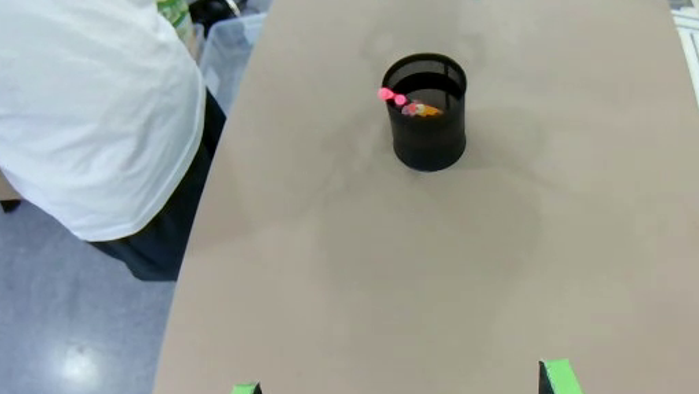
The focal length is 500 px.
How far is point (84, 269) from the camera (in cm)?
163.1
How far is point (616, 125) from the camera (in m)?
0.54
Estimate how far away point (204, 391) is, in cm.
47.2
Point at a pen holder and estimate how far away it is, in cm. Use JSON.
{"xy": [428, 143], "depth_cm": 49.0}
